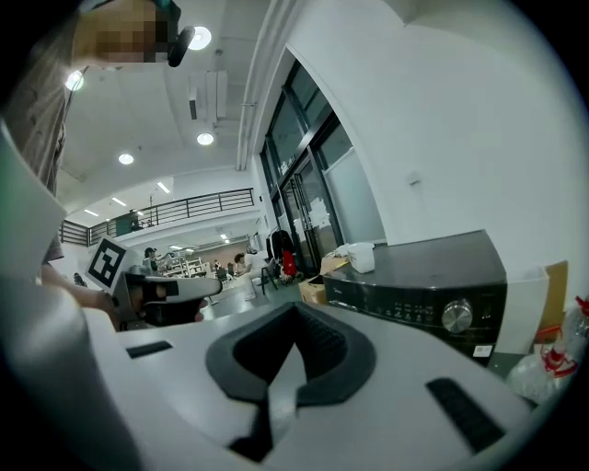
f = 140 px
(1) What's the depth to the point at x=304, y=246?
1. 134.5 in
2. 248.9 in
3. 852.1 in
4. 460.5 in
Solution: 1
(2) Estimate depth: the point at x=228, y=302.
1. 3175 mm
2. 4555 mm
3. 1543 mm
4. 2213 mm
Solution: 1
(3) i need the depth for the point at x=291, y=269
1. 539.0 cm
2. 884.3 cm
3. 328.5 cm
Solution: 3
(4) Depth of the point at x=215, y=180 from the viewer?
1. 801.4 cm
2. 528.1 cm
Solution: 2
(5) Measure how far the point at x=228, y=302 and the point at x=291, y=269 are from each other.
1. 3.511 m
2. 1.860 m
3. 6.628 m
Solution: 2
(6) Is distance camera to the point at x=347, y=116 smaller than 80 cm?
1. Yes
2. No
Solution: 2
